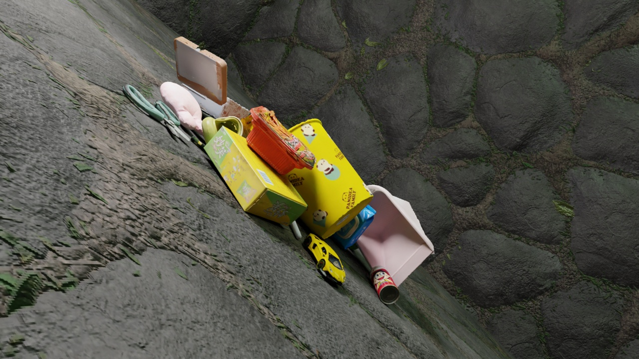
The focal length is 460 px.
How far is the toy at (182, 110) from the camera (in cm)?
110.2
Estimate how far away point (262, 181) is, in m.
0.960
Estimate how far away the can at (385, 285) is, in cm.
122.1
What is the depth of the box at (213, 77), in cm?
126.3
